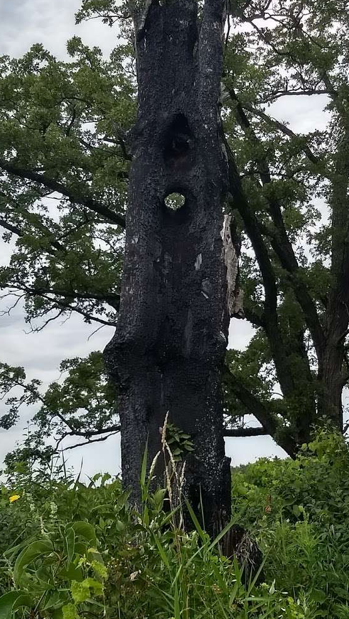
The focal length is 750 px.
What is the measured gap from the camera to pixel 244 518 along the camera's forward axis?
27.2ft

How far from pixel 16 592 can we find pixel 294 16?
16564 mm

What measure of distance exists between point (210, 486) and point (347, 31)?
45.4 feet

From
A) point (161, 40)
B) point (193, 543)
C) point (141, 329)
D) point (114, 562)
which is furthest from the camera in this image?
point (161, 40)

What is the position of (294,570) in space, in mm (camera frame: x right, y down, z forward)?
(876, 1909, 5390)

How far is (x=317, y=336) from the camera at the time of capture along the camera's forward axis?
615 inches

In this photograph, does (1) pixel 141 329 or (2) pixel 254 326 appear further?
(2) pixel 254 326

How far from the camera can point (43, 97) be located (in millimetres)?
14787

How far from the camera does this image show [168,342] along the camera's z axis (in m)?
7.19

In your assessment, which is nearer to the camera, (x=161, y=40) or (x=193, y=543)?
(x=193, y=543)

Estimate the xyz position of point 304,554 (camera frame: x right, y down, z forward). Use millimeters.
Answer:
(999, 1894, 5705)

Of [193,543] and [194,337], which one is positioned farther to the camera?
[194,337]

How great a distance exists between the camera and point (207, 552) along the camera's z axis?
10.7ft

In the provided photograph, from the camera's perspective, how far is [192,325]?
23.5 feet

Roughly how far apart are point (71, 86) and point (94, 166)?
1892mm

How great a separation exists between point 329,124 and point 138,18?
8826mm

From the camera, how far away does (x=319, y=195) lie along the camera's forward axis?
655 inches

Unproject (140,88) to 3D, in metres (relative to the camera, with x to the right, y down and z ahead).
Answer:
(-0.37, -2.45, 8.31)

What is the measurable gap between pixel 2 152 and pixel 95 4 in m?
3.76

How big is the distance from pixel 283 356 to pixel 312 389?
896 mm

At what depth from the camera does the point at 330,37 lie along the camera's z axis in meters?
17.6

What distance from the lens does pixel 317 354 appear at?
15682 mm

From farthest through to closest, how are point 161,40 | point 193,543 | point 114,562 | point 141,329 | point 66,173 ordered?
point 66,173
point 161,40
point 141,329
point 193,543
point 114,562
